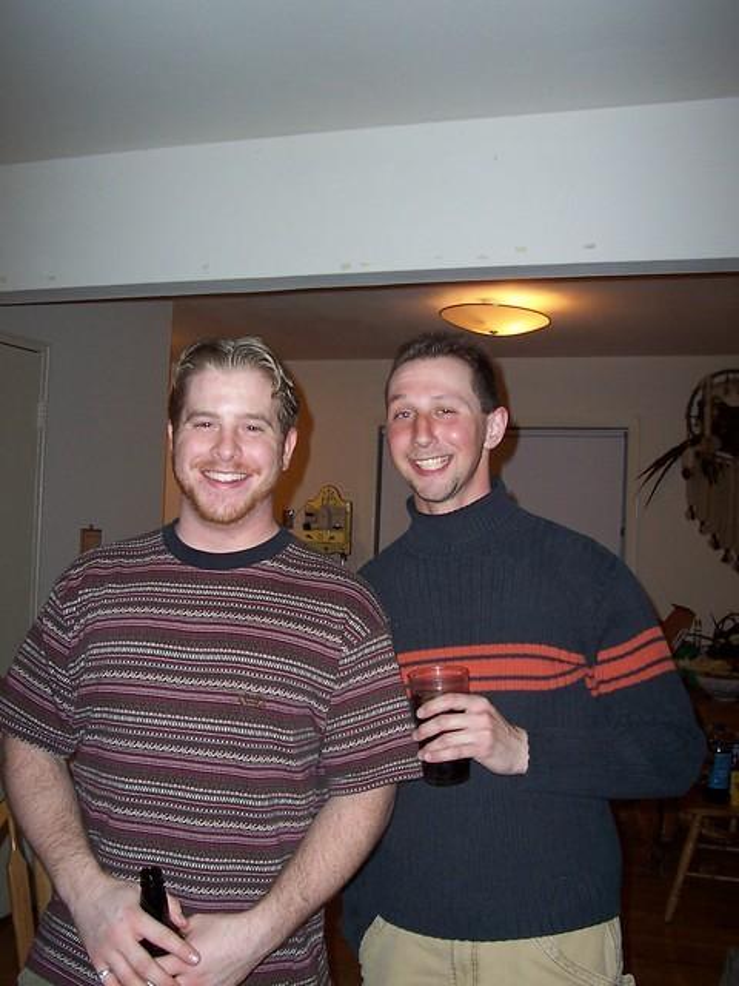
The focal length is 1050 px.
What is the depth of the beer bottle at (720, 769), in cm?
405.0
